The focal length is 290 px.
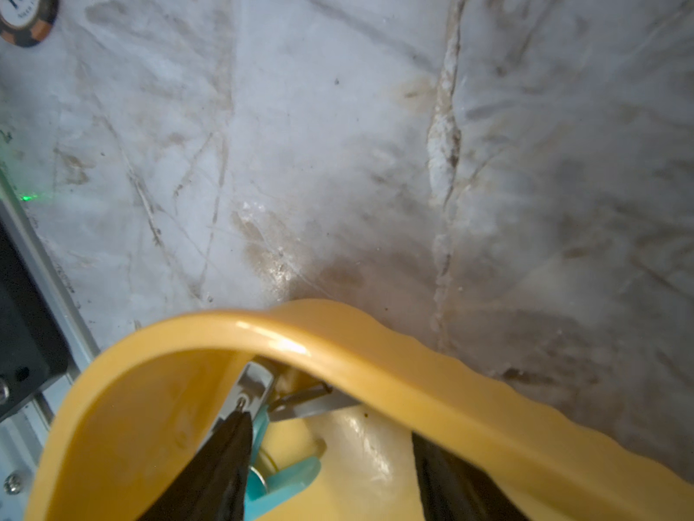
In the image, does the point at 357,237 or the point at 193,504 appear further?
the point at 357,237

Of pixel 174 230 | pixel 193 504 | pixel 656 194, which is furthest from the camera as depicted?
pixel 174 230

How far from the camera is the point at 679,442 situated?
0.325 feet

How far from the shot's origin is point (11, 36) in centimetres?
12.8

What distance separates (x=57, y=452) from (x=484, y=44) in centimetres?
15.4

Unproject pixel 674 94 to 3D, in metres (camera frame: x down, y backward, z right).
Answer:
(-0.046, -0.091, 0.097)

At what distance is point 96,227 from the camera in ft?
0.429

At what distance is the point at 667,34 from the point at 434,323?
0.346ft

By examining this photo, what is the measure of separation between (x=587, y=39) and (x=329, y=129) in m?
0.084

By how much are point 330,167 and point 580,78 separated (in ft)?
0.273

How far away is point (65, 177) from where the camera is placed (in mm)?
132

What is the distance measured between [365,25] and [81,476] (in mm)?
147

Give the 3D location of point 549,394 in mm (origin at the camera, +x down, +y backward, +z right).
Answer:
(43, -104, 69)

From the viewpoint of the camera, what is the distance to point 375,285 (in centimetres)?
11.1

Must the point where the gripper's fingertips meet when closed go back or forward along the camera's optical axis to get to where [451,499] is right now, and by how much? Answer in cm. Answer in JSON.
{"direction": "back", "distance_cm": 2.6}

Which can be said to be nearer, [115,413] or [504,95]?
[115,413]

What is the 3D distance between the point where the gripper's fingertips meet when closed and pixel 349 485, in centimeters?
3.9

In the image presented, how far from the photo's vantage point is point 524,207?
100 mm

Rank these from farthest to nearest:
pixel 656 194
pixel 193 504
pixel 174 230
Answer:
pixel 174 230 > pixel 656 194 > pixel 193 504

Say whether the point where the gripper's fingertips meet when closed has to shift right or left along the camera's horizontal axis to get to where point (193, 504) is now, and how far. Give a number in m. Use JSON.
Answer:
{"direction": "left", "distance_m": 0.028}

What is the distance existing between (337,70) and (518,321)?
0.105 meters

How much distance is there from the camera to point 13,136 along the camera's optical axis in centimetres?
13.5

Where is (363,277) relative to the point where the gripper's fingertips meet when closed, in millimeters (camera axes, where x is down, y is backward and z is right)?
(-44, -16, 10)

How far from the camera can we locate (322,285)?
4.50 inches

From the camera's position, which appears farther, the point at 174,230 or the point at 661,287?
the point at 174,230

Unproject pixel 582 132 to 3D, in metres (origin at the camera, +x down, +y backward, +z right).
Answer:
(-0.038, -0.096, 0.074)

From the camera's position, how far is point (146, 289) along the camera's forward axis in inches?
5.06
